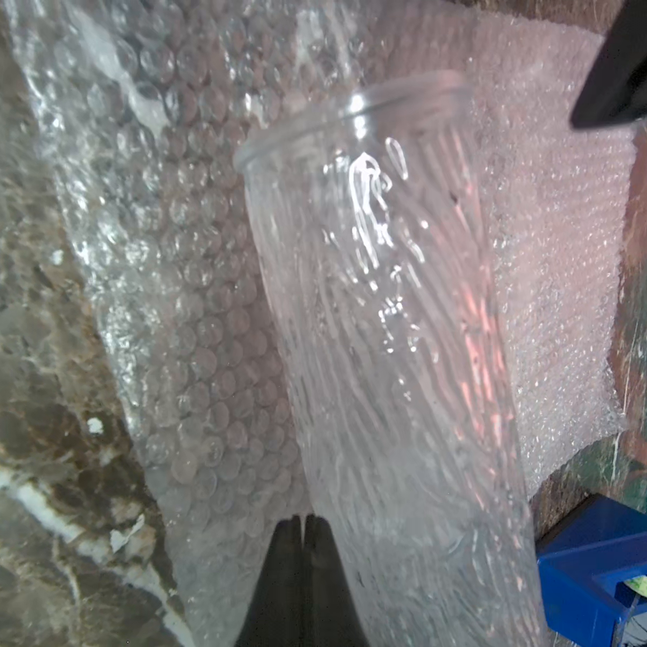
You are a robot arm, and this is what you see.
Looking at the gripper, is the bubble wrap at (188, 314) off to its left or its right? left
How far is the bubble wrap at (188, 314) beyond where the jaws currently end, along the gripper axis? 5.1 centimetres
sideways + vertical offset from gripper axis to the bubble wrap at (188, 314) 3.9 centimetres left and 3.7 centimetres up
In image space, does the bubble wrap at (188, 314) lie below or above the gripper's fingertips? above
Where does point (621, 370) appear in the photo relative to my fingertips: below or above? above
